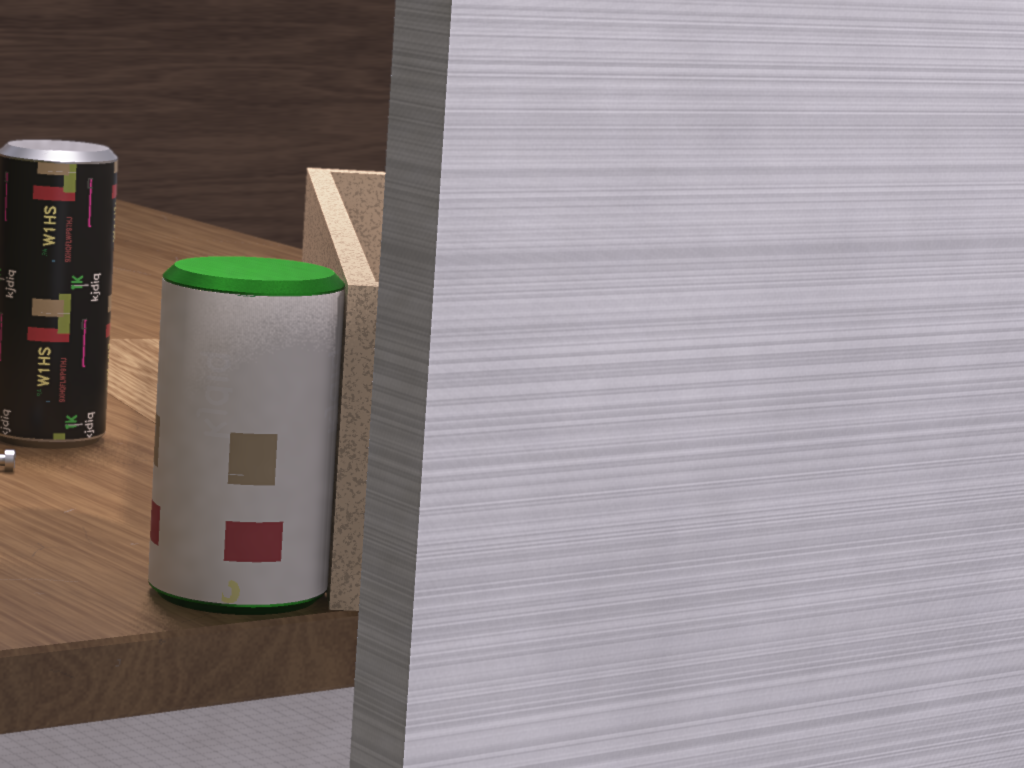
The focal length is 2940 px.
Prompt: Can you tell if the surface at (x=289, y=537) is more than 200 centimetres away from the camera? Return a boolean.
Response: false

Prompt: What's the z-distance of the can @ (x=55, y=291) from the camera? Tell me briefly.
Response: Around 130.2 centimetres.

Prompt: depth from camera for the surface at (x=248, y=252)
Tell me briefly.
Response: The surface at (x=248, y=252) sits about 199.2 centimetres away.

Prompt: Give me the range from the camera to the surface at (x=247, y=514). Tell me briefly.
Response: Roughly 104.8 centimetres.

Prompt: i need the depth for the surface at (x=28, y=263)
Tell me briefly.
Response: Close to 130.1 centimetres.

